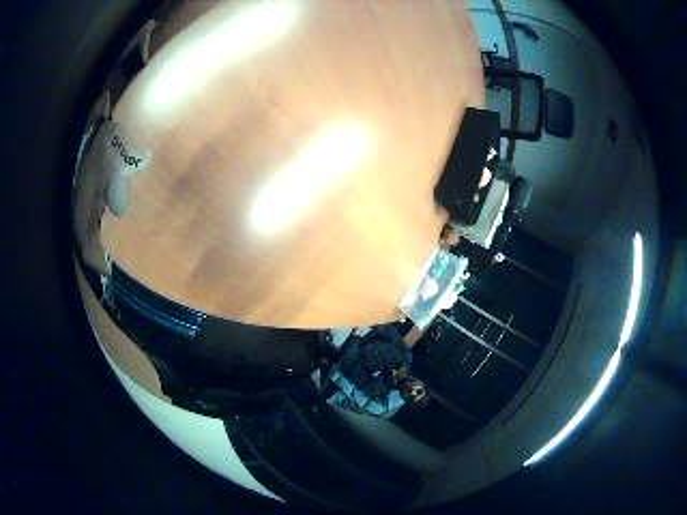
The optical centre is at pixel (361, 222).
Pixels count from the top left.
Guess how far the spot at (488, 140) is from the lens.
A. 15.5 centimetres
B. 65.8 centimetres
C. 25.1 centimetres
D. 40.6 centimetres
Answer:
D.
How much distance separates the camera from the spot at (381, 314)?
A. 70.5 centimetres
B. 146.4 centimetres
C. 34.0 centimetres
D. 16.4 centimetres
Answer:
A.
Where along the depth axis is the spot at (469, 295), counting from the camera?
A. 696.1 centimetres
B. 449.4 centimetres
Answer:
B.
